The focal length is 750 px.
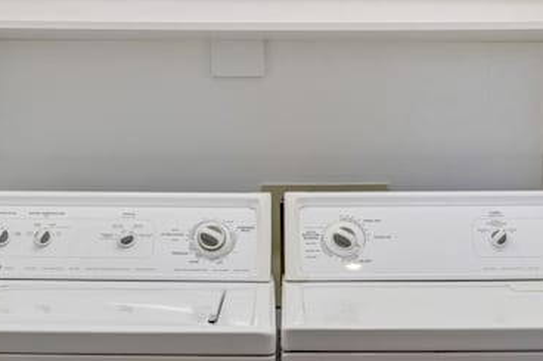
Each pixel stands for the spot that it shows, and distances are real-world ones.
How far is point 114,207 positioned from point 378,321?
26.0 inches

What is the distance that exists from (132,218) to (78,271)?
15cm

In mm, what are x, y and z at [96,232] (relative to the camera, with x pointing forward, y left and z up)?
(1563, 357, -105)

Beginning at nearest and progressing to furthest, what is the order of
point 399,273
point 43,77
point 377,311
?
point 377,311
point 399,273
point 43,77

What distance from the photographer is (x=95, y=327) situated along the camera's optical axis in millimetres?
1171

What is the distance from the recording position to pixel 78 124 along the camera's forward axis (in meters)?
1.79

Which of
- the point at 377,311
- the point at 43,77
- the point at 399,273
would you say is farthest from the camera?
the point at 43,77

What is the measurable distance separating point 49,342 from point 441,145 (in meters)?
1.02

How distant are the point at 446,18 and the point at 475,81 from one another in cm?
17

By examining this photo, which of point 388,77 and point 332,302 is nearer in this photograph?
point 332,302

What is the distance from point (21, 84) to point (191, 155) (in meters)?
0.43

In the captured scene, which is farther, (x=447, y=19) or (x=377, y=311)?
(x=447, y=19)

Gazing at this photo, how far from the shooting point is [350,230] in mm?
1542

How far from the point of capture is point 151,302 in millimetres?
1376

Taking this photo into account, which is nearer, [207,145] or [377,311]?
[377,311]

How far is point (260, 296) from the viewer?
1.41 meters

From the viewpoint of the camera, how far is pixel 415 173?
178cm

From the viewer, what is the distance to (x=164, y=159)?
1787mm

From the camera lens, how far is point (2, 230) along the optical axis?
1.58 meters

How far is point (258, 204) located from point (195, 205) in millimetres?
133

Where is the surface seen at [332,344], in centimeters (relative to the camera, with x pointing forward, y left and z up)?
(114, -9, -24)

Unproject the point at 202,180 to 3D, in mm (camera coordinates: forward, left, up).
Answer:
(1787, 162, 1)

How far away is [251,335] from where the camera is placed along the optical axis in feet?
3.75
